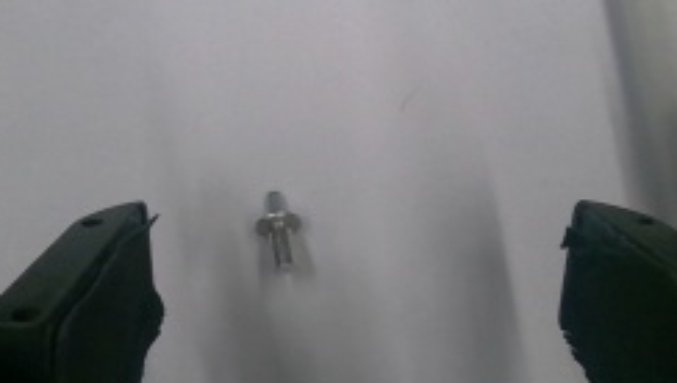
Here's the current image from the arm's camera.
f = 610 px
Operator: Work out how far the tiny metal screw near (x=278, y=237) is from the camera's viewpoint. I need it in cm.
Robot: I'd say 11.8 cm.
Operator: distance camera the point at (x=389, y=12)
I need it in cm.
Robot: It's roughly 12.4 cm from the lens.
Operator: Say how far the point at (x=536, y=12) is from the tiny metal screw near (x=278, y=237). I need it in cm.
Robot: Estimated: 6.9 cm.
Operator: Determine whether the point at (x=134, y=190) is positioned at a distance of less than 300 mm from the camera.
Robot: Yes
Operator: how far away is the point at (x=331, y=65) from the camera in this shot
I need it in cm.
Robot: It's about 12.4 cm away.
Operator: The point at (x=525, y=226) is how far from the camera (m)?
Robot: Its depth is about 0.122 m.
